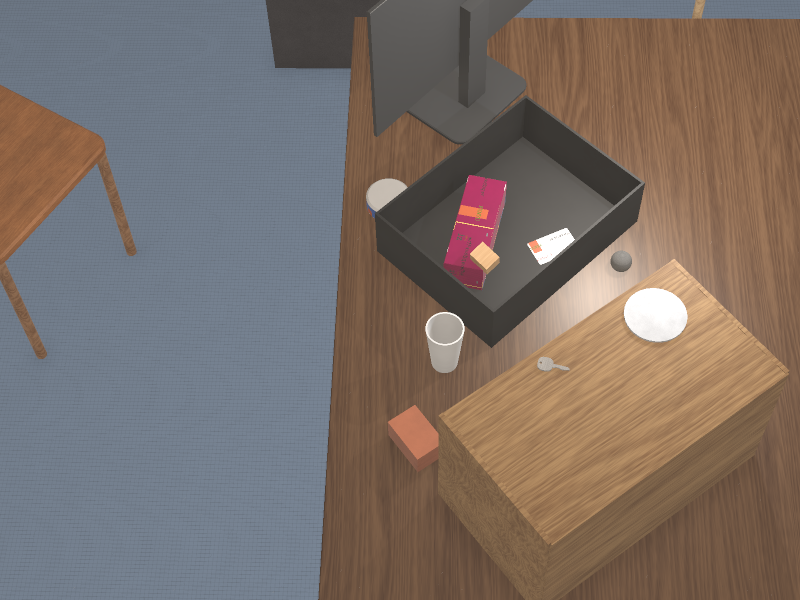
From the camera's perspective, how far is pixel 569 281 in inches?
101.47

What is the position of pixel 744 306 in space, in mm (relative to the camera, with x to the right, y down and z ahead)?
(630, 12, 2539)

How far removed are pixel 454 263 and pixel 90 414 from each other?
4.520 ft

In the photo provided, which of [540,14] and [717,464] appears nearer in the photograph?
[717,464]

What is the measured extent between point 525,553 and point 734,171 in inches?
38.83

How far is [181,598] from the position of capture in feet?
10.654

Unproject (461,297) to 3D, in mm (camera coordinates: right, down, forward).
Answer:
(109, -4, 2465)

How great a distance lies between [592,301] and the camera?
2.552 meters

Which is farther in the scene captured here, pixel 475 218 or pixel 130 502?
pixel 130 502

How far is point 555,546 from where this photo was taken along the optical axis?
6.603 ft

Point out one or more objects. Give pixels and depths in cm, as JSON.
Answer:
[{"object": "coaster", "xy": [655, 315], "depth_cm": 219.9}, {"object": "card", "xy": [550, 245], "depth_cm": 261.8}]

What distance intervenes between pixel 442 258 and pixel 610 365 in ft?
1.790

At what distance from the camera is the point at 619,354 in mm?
2166

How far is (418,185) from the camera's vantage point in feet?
8.426

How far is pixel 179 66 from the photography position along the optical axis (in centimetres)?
415.0

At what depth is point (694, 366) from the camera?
215.2 centimetres

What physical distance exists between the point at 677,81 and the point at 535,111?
359mm

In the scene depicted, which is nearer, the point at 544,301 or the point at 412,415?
the point at 412,415
